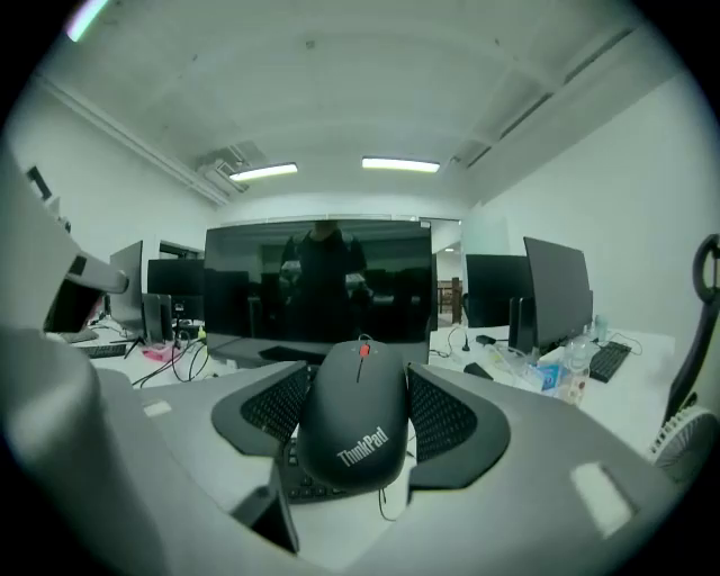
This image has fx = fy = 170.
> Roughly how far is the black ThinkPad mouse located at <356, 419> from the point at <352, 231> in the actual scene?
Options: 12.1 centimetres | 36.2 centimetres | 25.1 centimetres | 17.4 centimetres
36.2 centimetres
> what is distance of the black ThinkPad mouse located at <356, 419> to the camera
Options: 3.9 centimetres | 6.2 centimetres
6.2 centimetres
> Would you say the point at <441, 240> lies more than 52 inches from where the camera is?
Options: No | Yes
Yes
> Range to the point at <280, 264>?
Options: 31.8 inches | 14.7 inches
14.7 inches
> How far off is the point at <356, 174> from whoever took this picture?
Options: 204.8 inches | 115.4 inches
115.4 inches
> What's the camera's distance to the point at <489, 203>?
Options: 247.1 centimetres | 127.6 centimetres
247.1 centimetres
